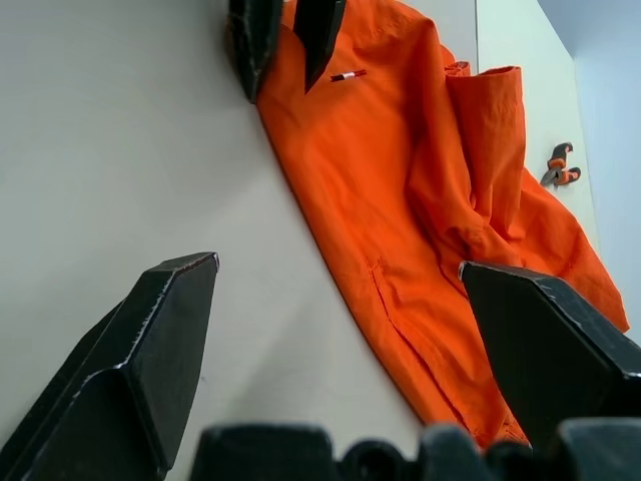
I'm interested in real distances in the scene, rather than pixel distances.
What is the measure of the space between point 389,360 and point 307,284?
63 millimetres

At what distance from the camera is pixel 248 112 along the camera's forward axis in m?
0.196

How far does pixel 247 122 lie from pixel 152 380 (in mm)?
155

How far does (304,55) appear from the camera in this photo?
19.7 cm

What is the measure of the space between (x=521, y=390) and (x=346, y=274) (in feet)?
0.430

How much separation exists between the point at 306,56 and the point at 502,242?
16.0 centimetres

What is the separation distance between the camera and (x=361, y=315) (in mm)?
210

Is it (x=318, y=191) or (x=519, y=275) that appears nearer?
(x=519, y=275)

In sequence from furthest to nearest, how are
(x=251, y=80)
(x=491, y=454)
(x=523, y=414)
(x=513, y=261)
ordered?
(x=513, y=261) → (x=251, y=80) → (x=523, y=414) → (x=491, y=454)

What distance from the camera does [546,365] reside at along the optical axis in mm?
69

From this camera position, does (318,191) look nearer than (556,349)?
No

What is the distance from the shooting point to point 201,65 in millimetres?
184

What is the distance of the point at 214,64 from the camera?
7.43 inches

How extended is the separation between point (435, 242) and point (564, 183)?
358mm

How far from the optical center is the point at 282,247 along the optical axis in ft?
0.632

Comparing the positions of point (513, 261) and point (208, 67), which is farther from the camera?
point (513, 261)

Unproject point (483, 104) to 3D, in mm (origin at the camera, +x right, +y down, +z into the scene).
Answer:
(101, -82, 240)

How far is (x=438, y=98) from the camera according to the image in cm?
24.8

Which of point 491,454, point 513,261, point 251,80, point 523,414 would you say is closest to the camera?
point 491,454

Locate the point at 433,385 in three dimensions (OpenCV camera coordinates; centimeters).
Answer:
(6.6, 8.2, 22.3)

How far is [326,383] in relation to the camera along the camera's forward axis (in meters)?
0.191

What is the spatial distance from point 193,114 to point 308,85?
0.202 ft

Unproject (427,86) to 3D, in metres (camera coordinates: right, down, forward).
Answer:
(0.070, -0.097, 0.253)
